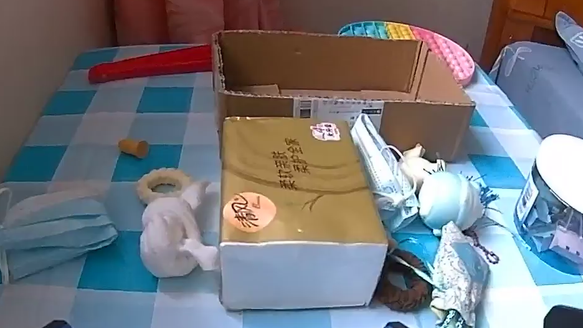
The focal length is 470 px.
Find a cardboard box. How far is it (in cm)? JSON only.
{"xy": [303, 239], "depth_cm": 24.3}
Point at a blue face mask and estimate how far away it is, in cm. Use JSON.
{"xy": [44, 231], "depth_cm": 29.2}
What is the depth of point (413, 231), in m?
0.328
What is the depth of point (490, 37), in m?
1.043
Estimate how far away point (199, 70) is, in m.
0.519
